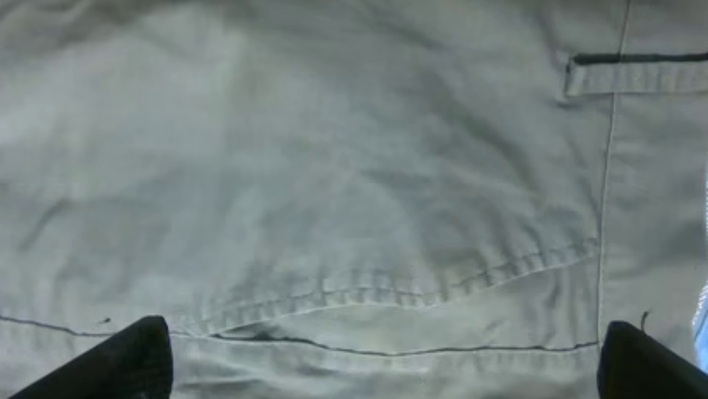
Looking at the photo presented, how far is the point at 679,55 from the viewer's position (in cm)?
17.2

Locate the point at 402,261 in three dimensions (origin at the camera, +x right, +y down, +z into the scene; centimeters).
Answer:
(1.8, 2.2, 20.7)

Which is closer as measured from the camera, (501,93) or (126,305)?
(501,93)

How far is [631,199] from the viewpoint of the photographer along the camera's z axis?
193 millimetres

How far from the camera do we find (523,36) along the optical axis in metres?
0.172

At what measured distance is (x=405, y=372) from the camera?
0.226 meters

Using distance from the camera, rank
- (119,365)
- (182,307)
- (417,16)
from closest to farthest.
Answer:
(119,365) → (417,16) → (182,307)

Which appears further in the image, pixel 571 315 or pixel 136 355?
pixel 571 315

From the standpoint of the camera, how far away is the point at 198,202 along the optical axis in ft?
0.661

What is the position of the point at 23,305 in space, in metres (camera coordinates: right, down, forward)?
(-0.126, 0.040, 0.222)

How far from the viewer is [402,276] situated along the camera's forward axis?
209 mm

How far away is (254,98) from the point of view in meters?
0.185

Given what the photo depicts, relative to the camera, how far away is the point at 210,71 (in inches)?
7.19

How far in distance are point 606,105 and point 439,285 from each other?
0.087 metres

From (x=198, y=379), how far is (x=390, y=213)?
106 millimetres

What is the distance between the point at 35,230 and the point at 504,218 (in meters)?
0.170

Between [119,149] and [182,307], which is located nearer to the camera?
[119,149]

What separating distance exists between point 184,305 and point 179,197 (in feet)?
0.147

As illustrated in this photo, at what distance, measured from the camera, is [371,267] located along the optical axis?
0.684 feet

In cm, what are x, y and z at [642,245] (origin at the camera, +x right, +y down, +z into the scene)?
(10.6, 1.7, 20.0)

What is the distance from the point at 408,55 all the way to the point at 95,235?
130mm

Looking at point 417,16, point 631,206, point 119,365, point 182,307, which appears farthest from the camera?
point 182,307

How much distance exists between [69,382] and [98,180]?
0.462 ft
